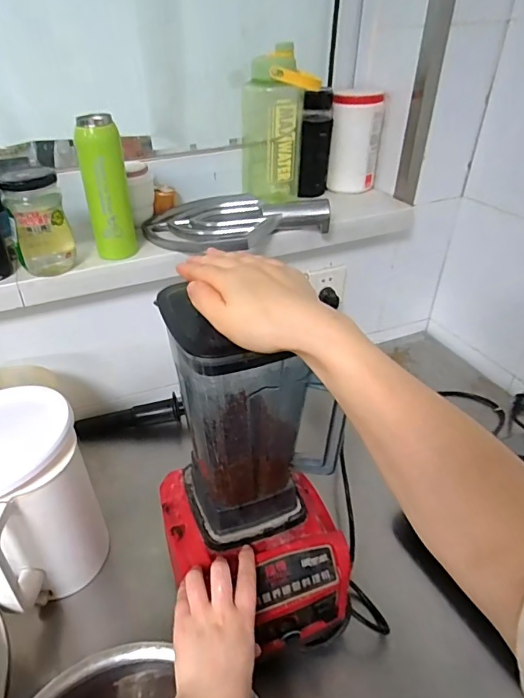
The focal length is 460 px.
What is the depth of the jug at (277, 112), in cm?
88.8
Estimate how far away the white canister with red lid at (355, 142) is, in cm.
96.8
